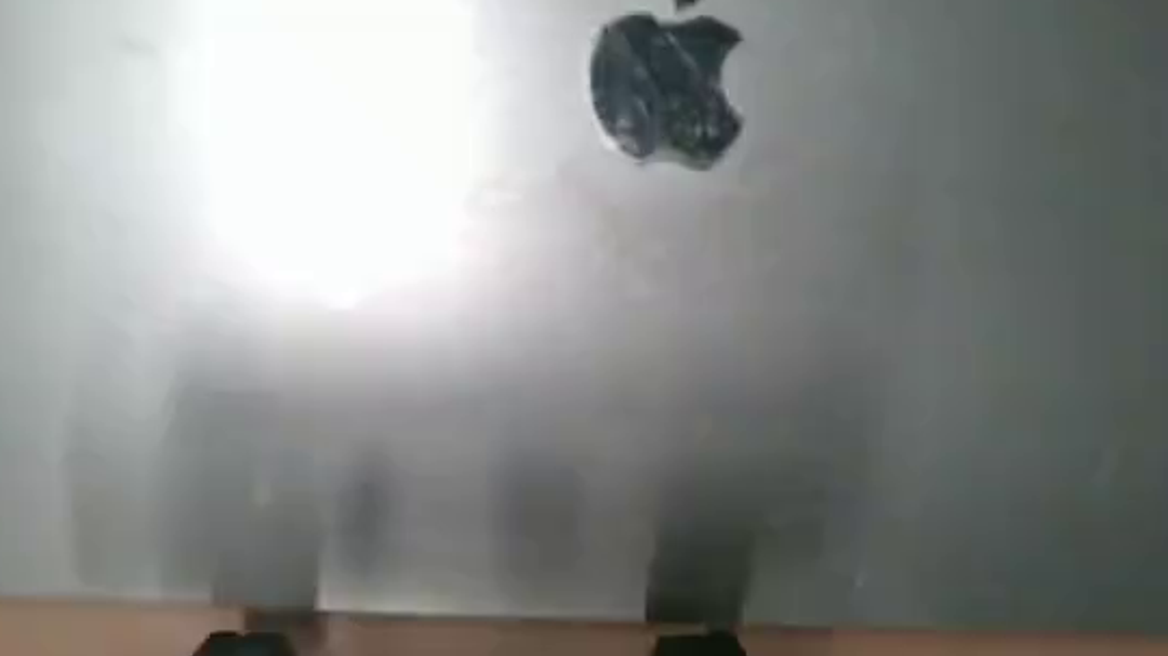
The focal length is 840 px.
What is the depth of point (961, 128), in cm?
16.9
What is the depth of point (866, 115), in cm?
16.8
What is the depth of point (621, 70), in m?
0.162
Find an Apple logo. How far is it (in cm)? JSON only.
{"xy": [662, 107], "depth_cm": 16.3}
